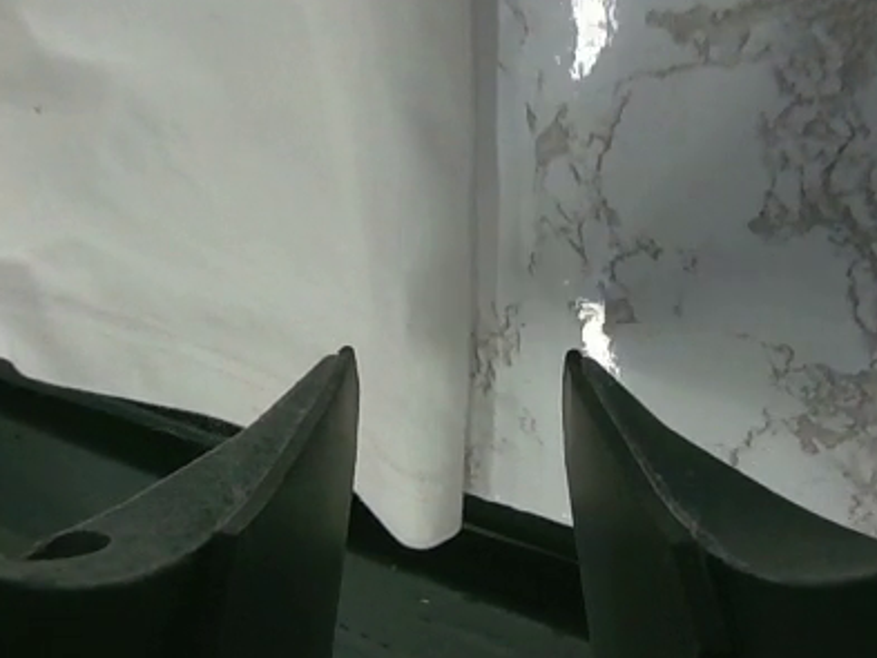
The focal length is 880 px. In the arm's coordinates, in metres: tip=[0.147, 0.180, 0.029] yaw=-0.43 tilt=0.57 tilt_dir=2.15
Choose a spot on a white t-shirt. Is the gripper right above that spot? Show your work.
White t-shirt: at (119, 52)
Going straight down, the gripper lands at: (508, 314)
Error right in the picture ≈ -0.085 m
Error up in the picture ≈ 0.038 m
Picture right, in the arm's axes = (cos(yaw), sin(yaw)) = (cos(-0.43), sin(-0.43)) = (0.909, -0.417)
Picture up, in the arm's axes = (-sin(yaw), cos(yaw)) = (0.417, 0.909)
Move = error right · picture right + error up · picture up = -0.085 · (0.909, -0.417) + 0.038 · (0.417, 0.909) = (-0.061, 0.070) m
New position = tip + move = (0.147, 0.180) + (-0.061, 0.070) = (0.086, 0.250) m
Distance to move = √((-0.061)² + 0.070²) = 0.093 m
Lined up (within 0.02 m)? 0.093 ≥ 0.02, so no
